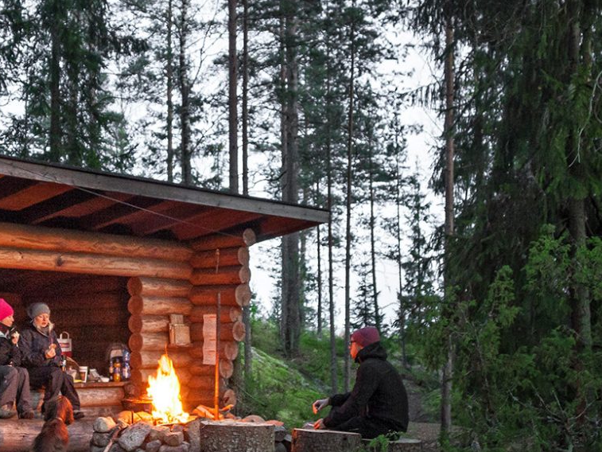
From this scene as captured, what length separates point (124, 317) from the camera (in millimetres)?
12513

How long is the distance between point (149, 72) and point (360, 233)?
11421mm

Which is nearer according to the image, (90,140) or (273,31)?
(90,140)

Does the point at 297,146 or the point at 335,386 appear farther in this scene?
the point at 297,146

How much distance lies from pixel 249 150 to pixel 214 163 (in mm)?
8909

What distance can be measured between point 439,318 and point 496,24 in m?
3.79

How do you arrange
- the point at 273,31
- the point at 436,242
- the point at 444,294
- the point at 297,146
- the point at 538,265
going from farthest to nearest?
1. the point at 297,146
2. the point at 273,31
3. the point at 436,242
4. the point at 444,294
5. the point at 538,265

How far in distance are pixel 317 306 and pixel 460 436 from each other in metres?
35.8

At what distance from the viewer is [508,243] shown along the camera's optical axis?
9.58 meters

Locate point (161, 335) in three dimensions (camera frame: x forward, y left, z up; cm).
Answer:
(1154, 190, -148)

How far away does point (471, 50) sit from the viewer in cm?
970

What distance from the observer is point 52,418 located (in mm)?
9195

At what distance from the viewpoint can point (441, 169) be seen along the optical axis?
50.8 ft

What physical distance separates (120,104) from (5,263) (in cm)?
2114

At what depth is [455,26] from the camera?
12.3 m

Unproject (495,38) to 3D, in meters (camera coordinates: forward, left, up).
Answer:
(8.33, -1.79, 1.76)

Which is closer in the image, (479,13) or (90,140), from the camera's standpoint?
(479,13)

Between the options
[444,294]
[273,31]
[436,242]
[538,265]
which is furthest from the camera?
[273,31]

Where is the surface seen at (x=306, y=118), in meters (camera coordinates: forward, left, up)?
(29.61, -0.16, 3.67)

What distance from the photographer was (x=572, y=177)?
852cm

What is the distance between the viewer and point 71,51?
1528 cm

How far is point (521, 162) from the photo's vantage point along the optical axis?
9.65 m

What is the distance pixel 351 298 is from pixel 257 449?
1849cm
